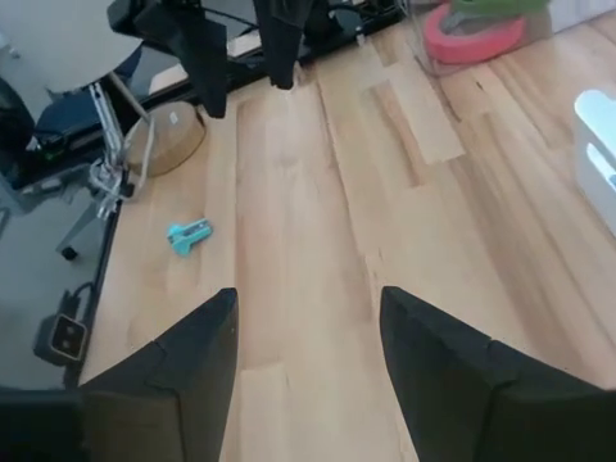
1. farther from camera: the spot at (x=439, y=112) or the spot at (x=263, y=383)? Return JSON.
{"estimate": "spot at (x=439, y=112)"}
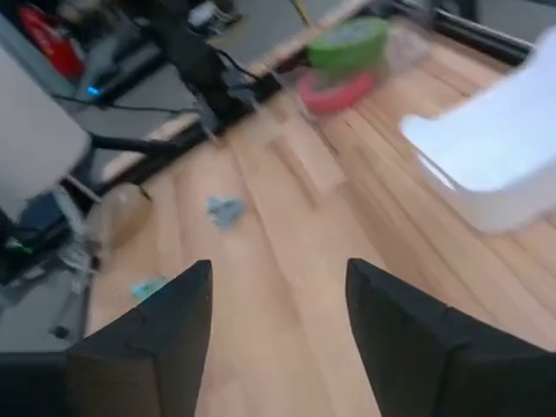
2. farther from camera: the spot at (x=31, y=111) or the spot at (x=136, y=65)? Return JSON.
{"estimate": "spot at (x=136, y=65)"}
